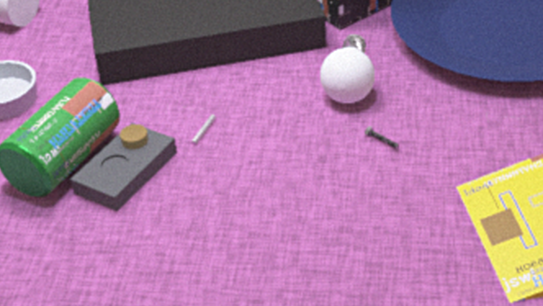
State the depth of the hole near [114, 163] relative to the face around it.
0.3 centimeters
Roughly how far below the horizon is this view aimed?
41°
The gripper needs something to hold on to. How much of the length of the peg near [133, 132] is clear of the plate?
1.1 centimeters
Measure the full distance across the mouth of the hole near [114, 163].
2.7 centimeters
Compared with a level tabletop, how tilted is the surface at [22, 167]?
90°
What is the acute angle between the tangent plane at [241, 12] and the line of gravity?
90°
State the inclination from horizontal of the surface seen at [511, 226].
17°
